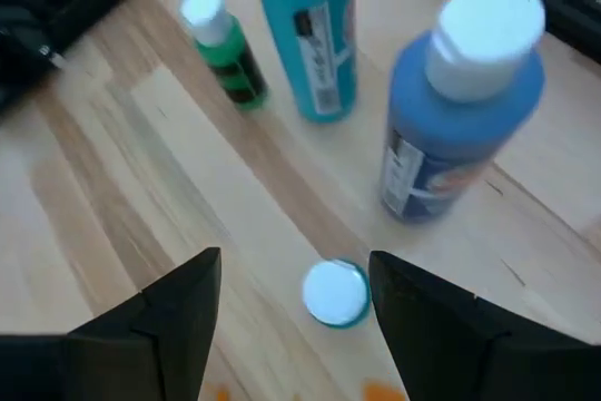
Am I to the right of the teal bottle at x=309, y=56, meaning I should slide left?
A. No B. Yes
A.
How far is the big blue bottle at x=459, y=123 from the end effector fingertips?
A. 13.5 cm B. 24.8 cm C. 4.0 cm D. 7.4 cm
D.
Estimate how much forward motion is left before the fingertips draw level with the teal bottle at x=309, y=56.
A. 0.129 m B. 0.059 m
A.
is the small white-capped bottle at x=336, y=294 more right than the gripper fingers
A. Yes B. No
A.
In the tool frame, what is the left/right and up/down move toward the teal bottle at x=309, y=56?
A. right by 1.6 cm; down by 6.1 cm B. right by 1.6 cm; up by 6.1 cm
B.
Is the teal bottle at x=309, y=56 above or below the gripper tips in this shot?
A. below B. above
B.
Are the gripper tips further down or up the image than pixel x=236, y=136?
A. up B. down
B.
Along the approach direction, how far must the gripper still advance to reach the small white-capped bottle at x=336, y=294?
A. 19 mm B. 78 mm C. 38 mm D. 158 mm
C.
